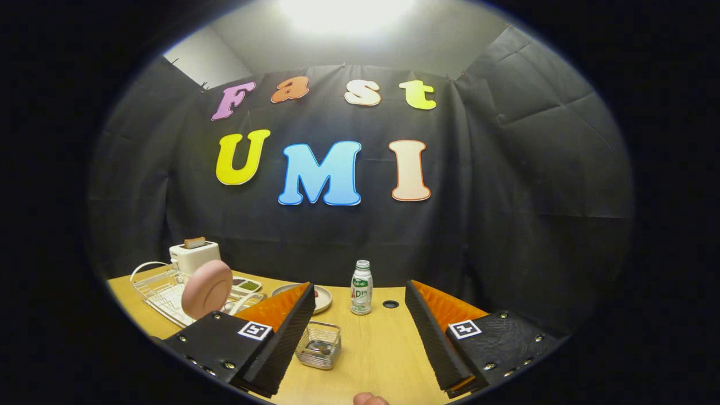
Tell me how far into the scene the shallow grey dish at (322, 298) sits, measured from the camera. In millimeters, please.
around 527 mm

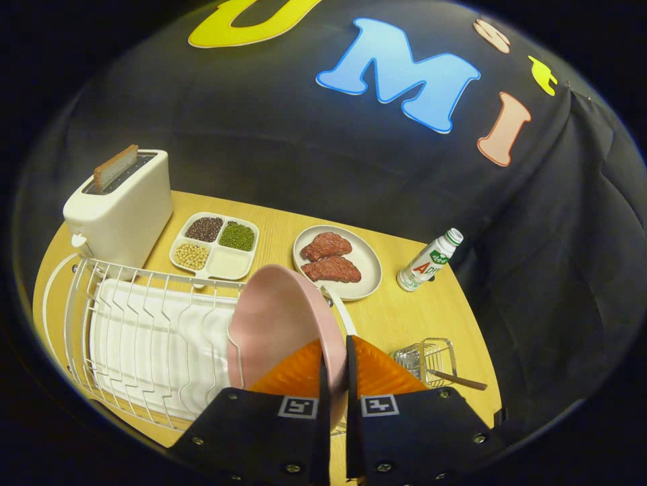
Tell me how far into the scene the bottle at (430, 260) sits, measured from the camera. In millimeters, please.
around 416 mm

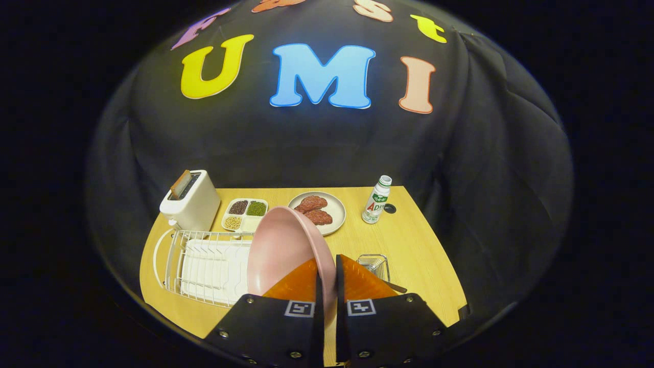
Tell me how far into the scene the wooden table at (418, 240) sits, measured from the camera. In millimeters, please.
around 501 mm

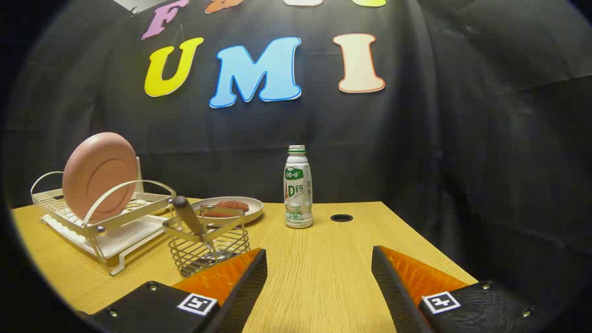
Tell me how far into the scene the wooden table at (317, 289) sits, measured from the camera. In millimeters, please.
around 209 mm

